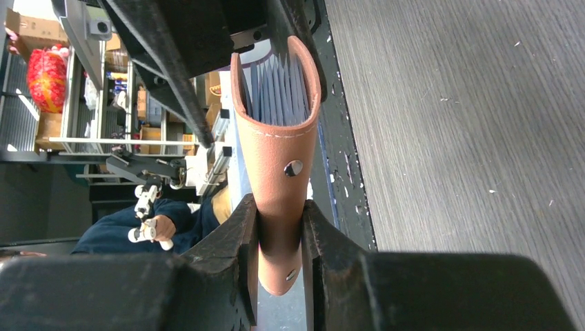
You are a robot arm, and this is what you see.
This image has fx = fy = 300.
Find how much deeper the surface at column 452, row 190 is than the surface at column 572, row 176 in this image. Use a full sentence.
Subtracting the depth of the surface at column 572, row 176 from that of the surface at column 452, row 190 gives 2.6 in.
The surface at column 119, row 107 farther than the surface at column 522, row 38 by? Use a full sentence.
The front-to-back separation from the surface at column 522, row 38 back to the surface at column 119, row 107 is 136.4 in.
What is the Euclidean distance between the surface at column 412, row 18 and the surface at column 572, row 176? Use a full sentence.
The surface at column 572, row 176 lies at a distance from the surface at column 412, row 18 of about 6.8 in.
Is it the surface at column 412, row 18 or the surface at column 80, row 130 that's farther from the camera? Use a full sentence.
Between the surface at column 80, row 130 and the surface at column 412, row 18, the one that lies farther from the camera is the surface at column 80, row 130.
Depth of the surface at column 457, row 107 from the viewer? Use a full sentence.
Relative to the camera, the surface at column 457, row 107 sits at a depth of 8.7 in.
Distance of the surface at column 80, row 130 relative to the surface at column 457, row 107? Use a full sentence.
The real-world distance between the surface at column 457, row 107 and the surface at column 80, row 130 is approximately 167.0 in.
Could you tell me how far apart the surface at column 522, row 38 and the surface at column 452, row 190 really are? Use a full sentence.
Between the surface at column 522, row 38 and the surface at column 452, row 190, the distance is 4.2 in.
